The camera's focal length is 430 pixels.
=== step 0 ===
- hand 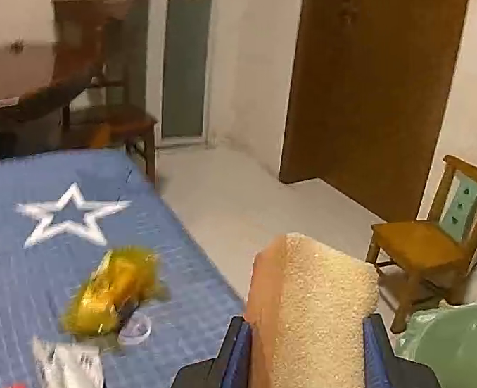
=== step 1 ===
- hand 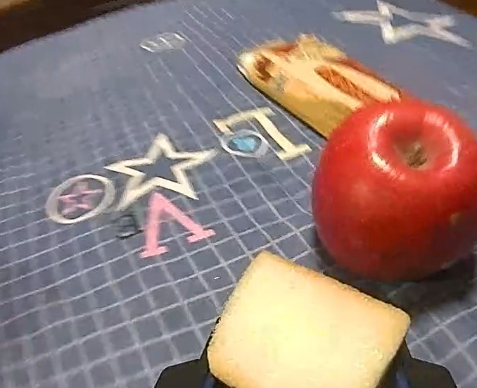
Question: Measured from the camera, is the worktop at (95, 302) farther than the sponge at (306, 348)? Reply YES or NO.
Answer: YES.

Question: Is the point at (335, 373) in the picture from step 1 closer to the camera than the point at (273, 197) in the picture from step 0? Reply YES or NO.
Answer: YES.

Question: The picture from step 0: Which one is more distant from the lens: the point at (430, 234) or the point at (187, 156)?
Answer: The point at (187, 156).

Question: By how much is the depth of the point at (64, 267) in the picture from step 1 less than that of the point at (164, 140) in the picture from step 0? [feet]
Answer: 7.6 feet.

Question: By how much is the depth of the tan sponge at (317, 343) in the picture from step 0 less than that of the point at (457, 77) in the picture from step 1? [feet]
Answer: 0.7 feet.

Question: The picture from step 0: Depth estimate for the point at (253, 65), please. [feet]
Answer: 7.5 feet.

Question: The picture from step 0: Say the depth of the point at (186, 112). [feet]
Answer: 8.2 feet.

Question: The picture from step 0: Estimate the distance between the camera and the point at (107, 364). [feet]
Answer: 1.0 feet.

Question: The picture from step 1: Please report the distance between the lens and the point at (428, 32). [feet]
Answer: 1.3 feet.

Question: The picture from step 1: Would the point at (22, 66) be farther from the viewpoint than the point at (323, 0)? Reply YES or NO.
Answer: NO.

